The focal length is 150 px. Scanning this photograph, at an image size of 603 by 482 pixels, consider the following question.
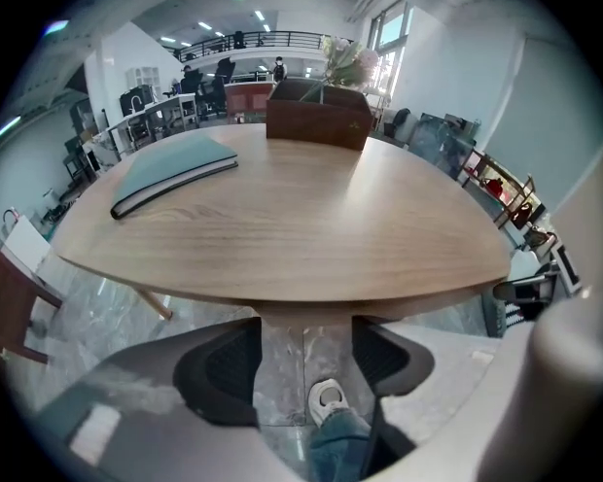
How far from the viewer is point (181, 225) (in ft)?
0.30

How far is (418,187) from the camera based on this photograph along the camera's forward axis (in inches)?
7.22

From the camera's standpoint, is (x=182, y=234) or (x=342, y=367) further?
(x=342, y=367)

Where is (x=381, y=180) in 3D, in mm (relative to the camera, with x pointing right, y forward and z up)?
(105, 171, 81)

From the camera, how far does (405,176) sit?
202 millimetres

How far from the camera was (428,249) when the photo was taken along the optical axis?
0.326 ft

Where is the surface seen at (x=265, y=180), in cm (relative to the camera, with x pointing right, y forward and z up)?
(-3.6, 13.7, 6.0)

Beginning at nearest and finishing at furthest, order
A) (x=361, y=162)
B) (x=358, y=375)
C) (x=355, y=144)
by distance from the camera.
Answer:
(x=361, y=162)
(x=355, y=144)
(x=358, y=375)

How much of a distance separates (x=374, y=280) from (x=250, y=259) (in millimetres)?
72

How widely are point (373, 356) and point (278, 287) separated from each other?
0.06 metres

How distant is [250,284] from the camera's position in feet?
0.23

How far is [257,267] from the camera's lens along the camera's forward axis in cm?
7.7

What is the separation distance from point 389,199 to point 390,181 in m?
0.06

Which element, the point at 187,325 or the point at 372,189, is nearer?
the point at 372,189

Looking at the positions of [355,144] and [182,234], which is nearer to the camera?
[182,234]

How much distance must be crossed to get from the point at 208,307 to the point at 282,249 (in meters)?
0.53

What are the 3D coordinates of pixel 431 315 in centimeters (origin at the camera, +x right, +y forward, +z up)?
(57.1, 47.2, -32.6)

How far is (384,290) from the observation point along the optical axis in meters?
0.07

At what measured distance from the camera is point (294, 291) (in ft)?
0.23

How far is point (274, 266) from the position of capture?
0.257 feet

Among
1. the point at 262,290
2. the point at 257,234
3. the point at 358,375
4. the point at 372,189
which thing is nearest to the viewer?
the point at 262,290

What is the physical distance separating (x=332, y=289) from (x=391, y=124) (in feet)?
10.40

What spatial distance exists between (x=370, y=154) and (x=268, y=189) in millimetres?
243
